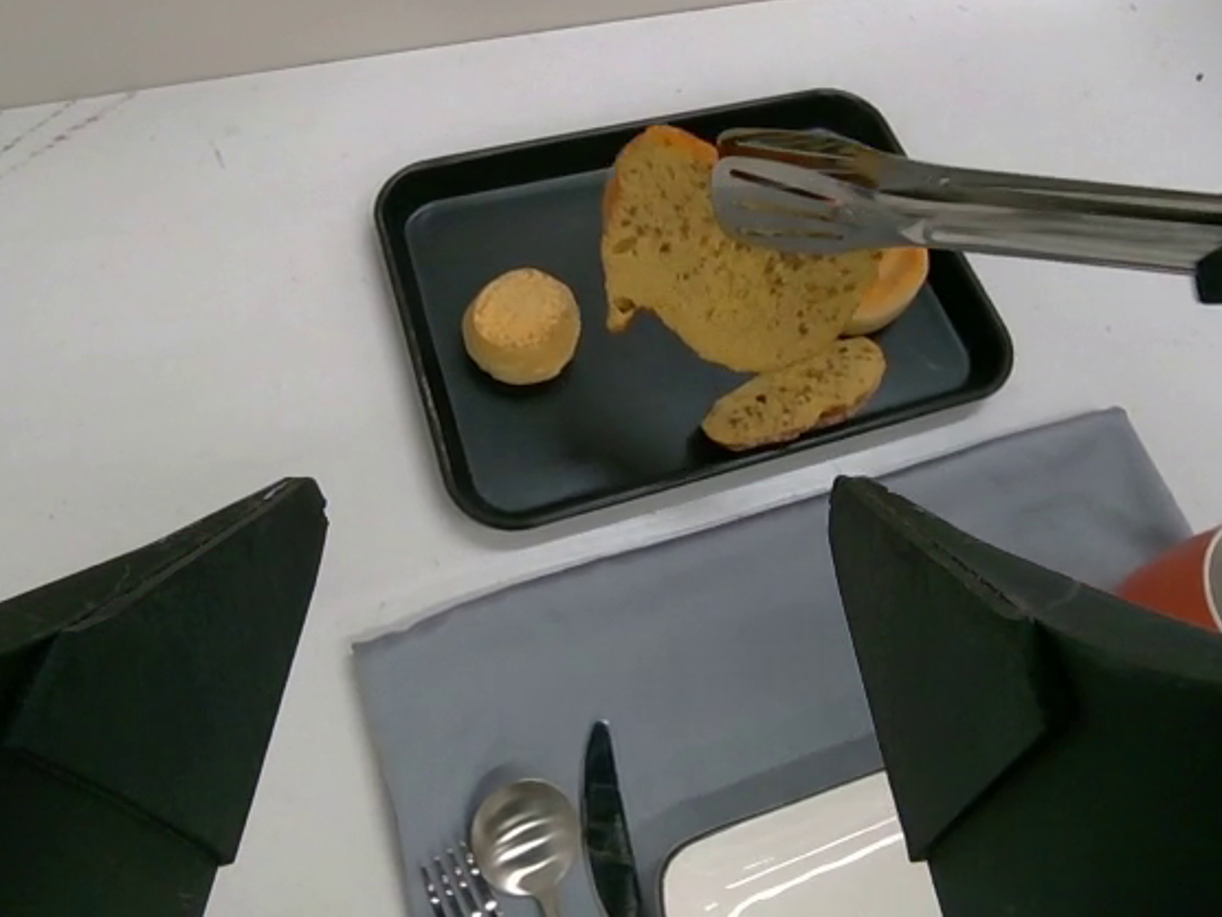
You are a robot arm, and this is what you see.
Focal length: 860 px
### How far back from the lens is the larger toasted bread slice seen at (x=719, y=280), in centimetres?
Around 37 centimetres.

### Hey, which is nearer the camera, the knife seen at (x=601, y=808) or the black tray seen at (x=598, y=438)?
The nearer one is the knife.

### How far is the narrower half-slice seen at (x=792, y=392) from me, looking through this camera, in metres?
Looks like 0.47 metres.

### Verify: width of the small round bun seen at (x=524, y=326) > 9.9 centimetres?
No.

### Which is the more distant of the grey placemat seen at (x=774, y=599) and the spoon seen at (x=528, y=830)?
The grey placemat, by depth.

